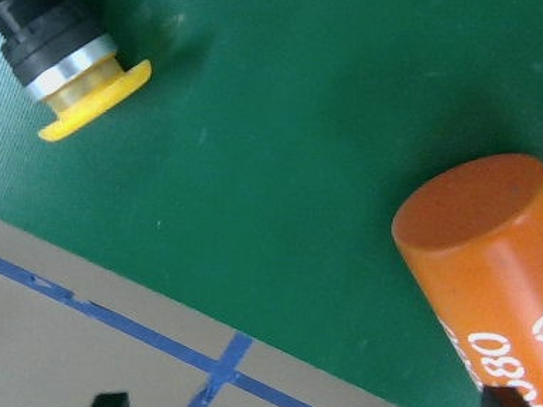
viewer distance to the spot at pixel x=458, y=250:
17.9 cm
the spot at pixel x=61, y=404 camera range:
38.5 cm
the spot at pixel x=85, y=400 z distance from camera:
38.1 cm
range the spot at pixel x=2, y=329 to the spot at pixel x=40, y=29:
23.9 cm
